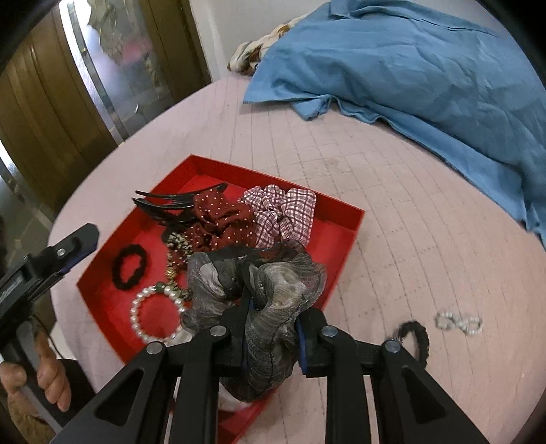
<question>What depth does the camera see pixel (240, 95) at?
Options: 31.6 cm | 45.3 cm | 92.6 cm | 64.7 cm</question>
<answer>45.3 cm</answer>
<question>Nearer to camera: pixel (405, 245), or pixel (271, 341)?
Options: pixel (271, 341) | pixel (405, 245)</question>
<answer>pixel (271, 341)</answer>
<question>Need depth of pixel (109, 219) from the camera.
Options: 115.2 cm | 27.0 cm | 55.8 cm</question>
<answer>27.0 cm</answer>
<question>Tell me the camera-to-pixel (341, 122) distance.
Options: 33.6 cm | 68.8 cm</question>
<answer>33.6 cm</answer>
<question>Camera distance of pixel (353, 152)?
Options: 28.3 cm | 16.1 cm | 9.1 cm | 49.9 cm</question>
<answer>28.3 cm</answer>
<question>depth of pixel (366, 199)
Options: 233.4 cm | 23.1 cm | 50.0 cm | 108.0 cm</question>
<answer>23.1 cm</answer>
